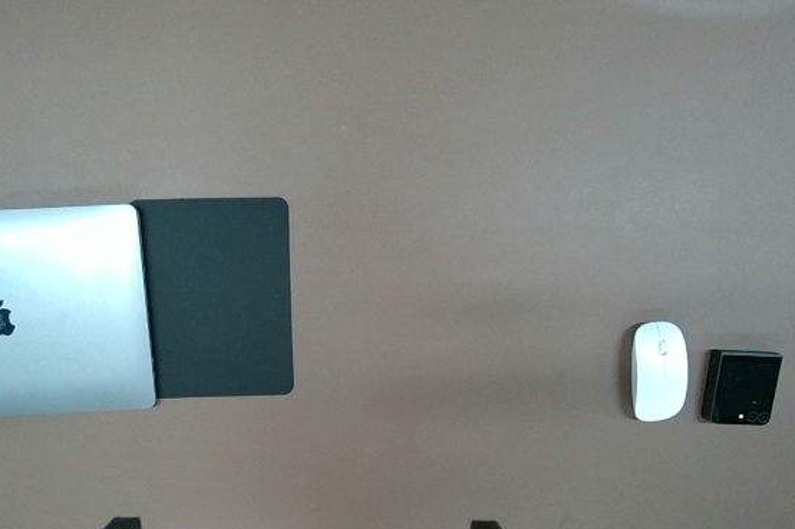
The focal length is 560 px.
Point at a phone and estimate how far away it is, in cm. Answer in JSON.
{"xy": [744, 386], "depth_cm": 61.6}
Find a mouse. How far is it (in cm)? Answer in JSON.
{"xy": [659, 372], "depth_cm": 59.5}
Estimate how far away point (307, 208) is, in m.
0.573
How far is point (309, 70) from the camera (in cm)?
55.2
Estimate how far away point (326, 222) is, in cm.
57.6
